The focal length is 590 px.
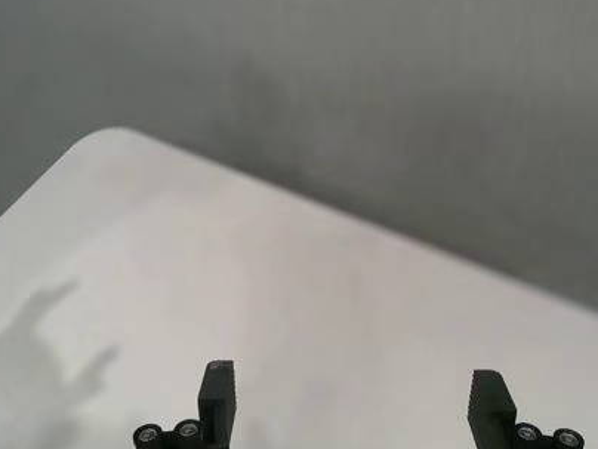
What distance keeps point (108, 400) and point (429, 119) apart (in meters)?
0.376

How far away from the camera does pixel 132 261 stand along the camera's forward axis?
535 mm

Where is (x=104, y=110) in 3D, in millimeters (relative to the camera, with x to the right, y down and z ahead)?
(-266, -156, 804)

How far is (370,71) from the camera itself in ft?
1.796

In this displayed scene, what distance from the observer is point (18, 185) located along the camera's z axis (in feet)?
3.858

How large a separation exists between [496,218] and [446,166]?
8.6 centimetres

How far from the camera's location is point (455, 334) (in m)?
0.442

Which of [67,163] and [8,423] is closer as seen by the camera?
[8,423]

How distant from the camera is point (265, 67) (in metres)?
0.604

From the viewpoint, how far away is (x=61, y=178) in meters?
0.613

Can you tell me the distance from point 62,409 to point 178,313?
11.4 cm

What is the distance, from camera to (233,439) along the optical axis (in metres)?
0.421

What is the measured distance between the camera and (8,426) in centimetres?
45.0

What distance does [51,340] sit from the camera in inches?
19.45

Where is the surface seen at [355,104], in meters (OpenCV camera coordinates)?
(0.057, -0.120, 0.588)

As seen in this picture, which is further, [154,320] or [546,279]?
[546,279]

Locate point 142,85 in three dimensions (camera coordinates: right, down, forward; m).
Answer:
(-0.192, -0.171, 0.724)

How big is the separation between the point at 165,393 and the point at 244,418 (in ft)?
0.224

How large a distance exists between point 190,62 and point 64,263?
259mm

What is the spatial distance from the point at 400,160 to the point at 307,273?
194mm
